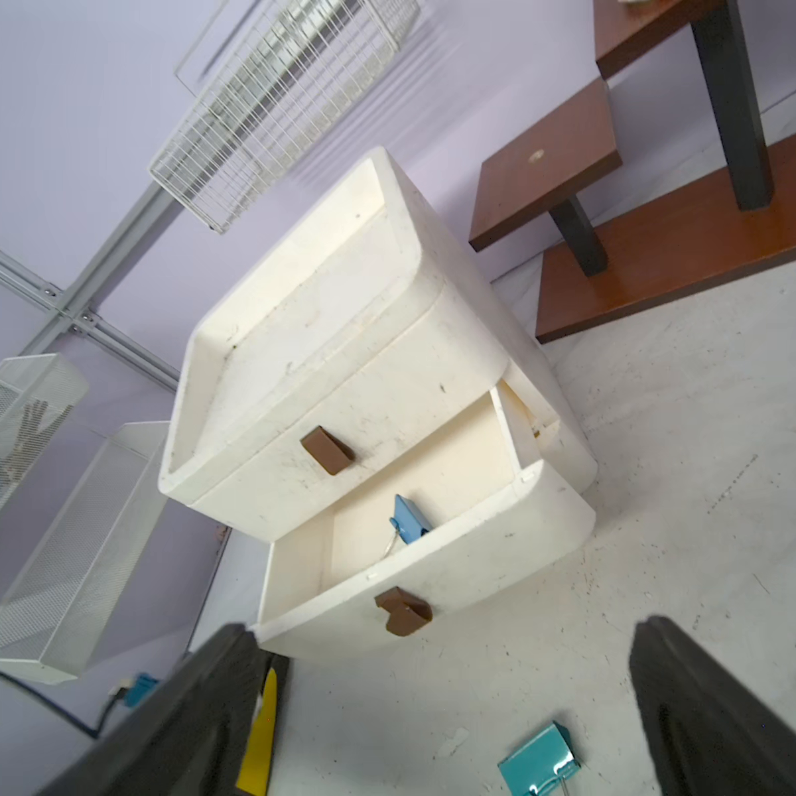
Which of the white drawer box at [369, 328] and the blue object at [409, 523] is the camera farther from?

I'd go with the blue object.

